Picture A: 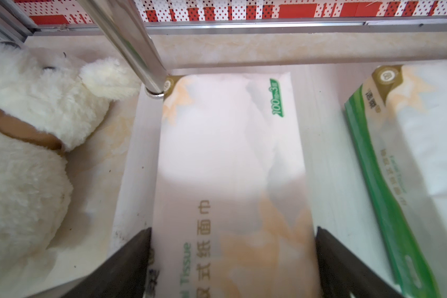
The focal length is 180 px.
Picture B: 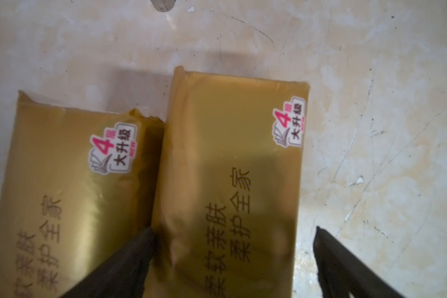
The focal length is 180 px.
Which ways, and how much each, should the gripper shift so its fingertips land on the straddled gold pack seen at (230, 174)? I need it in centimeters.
0.0 to the left, 3.3 up, 0.9 forward
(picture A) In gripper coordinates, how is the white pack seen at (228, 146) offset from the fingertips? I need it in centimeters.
0.2 to the left, 4.0 up, 2.4 forward
